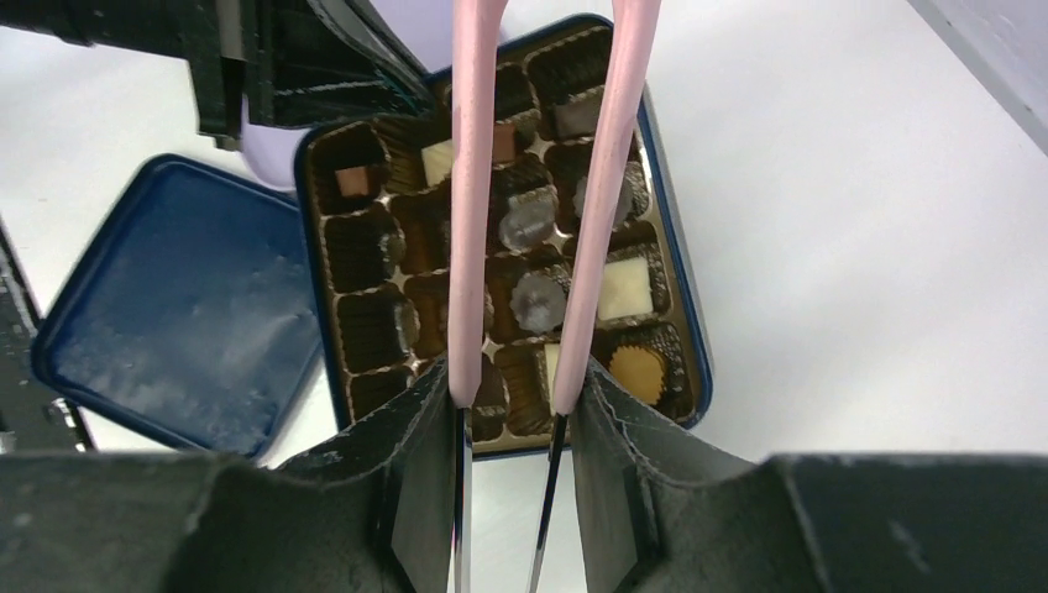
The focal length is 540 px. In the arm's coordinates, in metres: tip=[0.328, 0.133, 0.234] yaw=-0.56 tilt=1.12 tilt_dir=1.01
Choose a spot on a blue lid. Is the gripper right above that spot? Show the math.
Blue lid: at (176, 345)
Where the gripper would land: (517, 383)
Offset right in the picture ≈ -0.244 m
Offset up in the picture ≈ 0.036 m
Picture right, in the arm's axes = (cos(yaw), sin(yaw)) = (cos(-0.56), sin(-0.56)) = (0.847, -0.531)
Picture up, in the arm's axes = (-sin(yaw), cos(yaw)) = (0.531, 0.847)
Move = offset right × picture right + offset up × picture up = -0.244 × (0.847, -0.531) + 0.036 × (0.531, 0.847) = (-0.188, 0.160) m
New position = tip + move = (0.328, 0.133) + (-0.188, 0.160) = (0.140, 0.293) m
Distance to move = √((-0.188)² + 0.160²) = 0.247 m
Lined up (within 0.02 m)? 0.247 ≥ 0.02, so no
